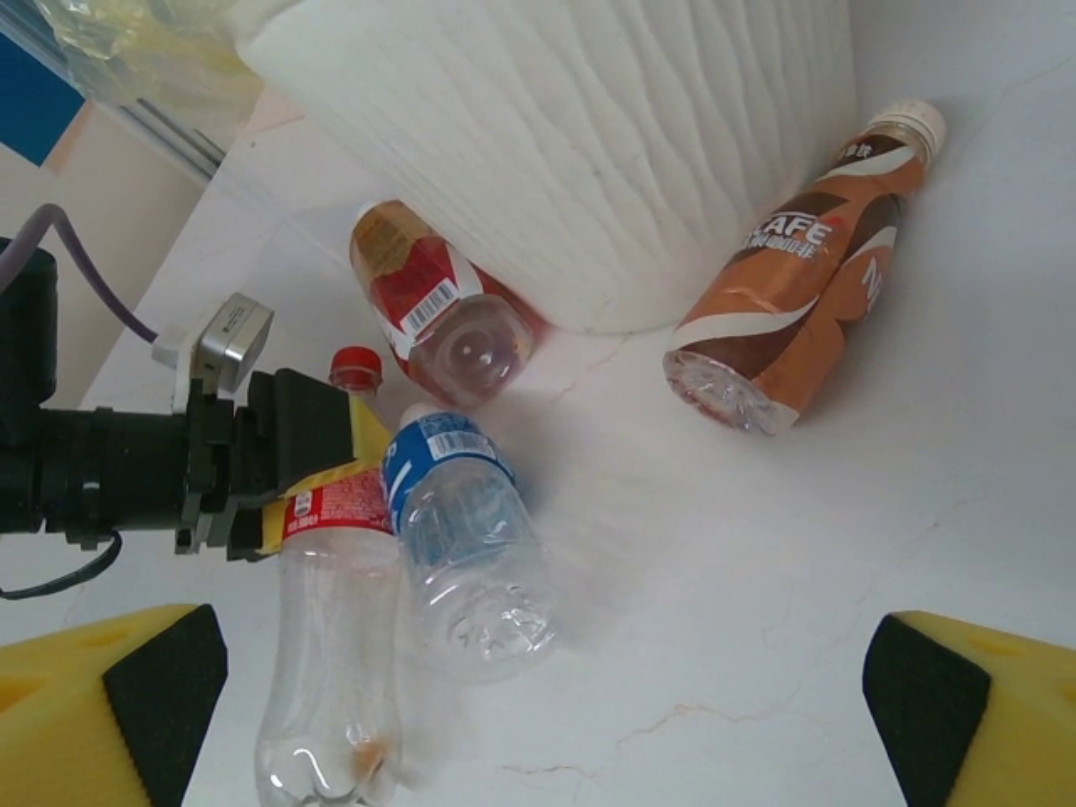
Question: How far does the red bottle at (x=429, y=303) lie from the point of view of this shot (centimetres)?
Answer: roughly 34.1 cm

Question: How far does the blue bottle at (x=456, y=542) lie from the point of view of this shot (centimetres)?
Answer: roughly 26.7 cm

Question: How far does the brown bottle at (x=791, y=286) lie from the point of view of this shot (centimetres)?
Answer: roughly 24.7 cm

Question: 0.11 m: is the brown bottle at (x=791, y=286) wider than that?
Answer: nope

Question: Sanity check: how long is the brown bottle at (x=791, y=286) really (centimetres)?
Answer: roughly 16.8 cm

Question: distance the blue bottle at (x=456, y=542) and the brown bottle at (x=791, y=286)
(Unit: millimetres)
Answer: roughly 163 mm

